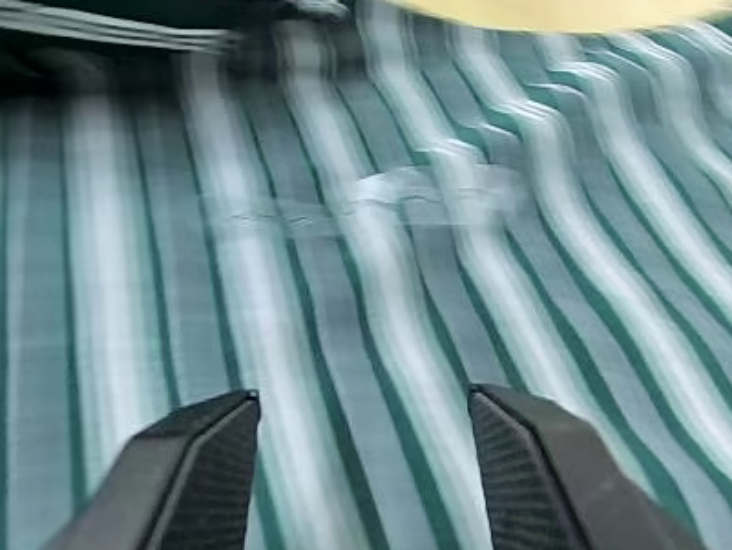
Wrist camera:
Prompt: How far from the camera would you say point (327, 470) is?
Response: ~12.7 centimeters

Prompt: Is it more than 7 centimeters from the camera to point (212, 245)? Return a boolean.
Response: true

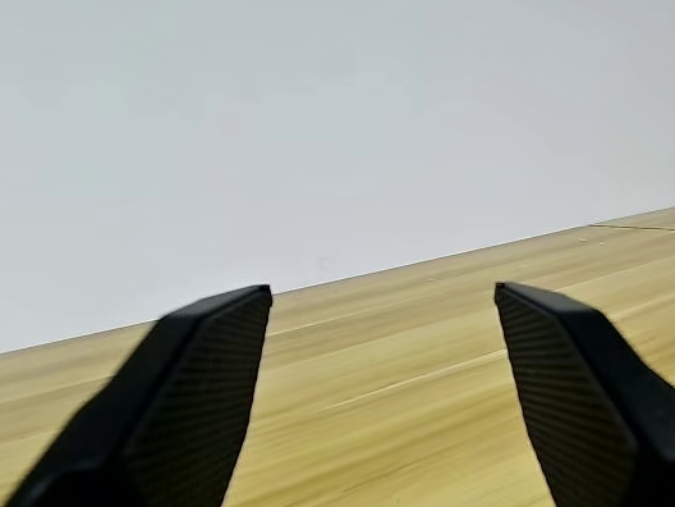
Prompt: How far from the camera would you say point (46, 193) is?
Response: ~57.1 centimeters

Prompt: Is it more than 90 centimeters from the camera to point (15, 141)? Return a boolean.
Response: false

